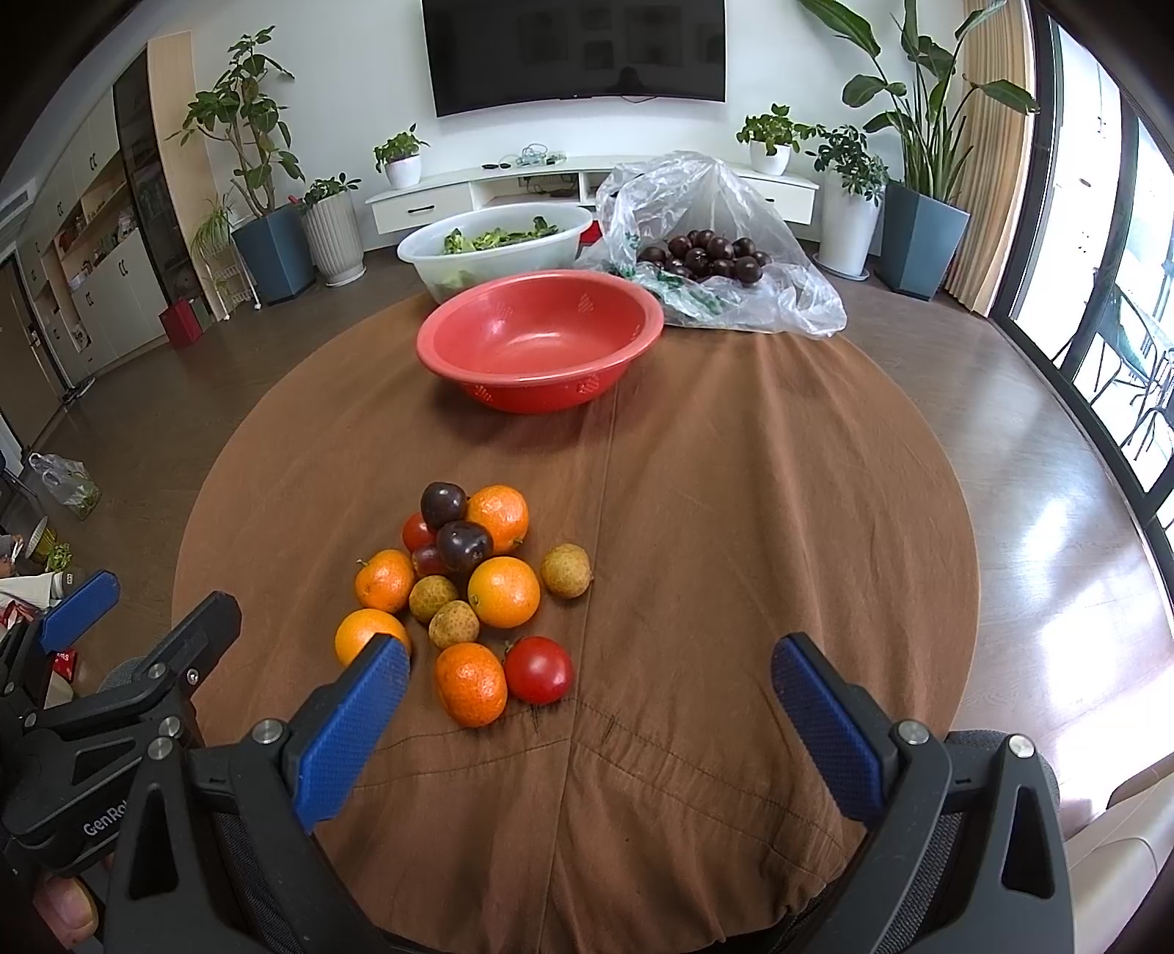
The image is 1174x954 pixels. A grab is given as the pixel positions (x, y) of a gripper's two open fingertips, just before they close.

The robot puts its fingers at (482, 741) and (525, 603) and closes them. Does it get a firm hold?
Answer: No

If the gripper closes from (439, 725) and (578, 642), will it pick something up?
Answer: Yes

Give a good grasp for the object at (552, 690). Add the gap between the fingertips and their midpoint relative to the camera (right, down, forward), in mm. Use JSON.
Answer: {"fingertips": [[440, 715], [576, 647]], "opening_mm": 74, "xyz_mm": [-38, 81, 199]}

